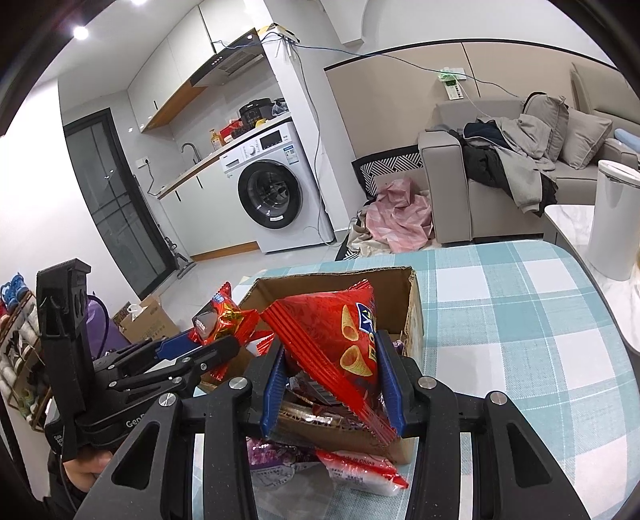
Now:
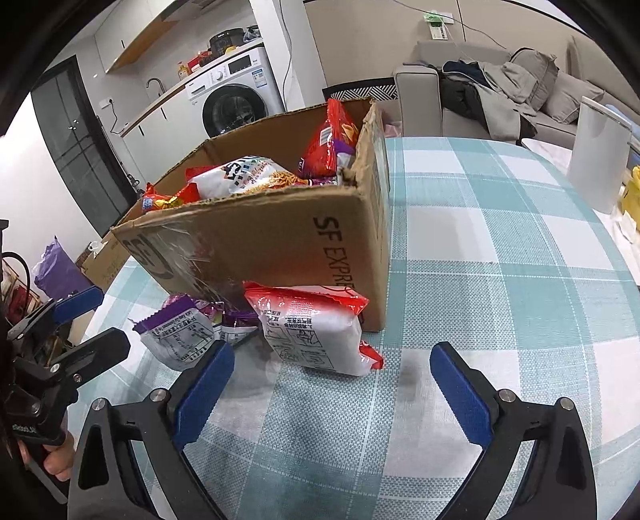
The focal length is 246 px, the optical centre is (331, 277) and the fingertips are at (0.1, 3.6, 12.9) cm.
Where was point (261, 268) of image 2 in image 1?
[327, 442]
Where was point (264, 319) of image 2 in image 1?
[330, 471]
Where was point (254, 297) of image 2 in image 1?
[323, 457]
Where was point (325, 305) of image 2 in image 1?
[372, 470]
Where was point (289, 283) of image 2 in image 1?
[346, 449]
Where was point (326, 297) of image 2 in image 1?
[373, 465]
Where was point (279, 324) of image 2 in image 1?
[342, 477]
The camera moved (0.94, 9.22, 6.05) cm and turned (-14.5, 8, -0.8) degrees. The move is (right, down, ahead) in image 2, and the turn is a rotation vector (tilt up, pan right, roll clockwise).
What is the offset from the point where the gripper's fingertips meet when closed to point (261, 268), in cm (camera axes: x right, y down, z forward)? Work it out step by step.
Match in image 1: (327, 442)
Lens distortion: too large to triangulate
Depth ≈ 12.8 cm
Right of the camera = (x - centre x) * depth / focal length = (261 - 331) * 12.8 / 246 = -3.6 cm
Down from the camera = (y - centre y) * depth / focal length = (268 - 277) * 12.8 / 246 = -0.5 cm
Offset = (right, down, depth) - fingertips = (-3.6, -0.5, 12.8) - (0.1, 3.6, 12.9) = (-3.7, -4.1, -0.1) cm
Would closing now pinch that exact spot? no
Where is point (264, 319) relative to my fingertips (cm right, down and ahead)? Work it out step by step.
Match in image 1: (330, 471)
Lens distortion: too large to triangulate
Depth ≈ 12.2 cm
Right of the camera ≈ -3.5 cm
Down from the camera ≈ 2.2 cm
Offset = (right, down, depth) - fingertips = (-3.5, 2.2, 12.2) - (0.1, 3.6, 12.9) = (-3.6, -1.4, -0.7) cm
Would closing now pinch that exact spot? maybe
